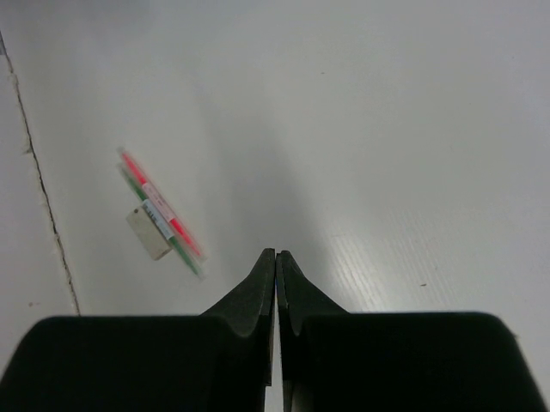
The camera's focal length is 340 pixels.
Question: Tell me how far the end effector's fingertips are from the beige tag at pixel [149, 234].
A) 9.1 inches B) 18.3 inches
Answer: A

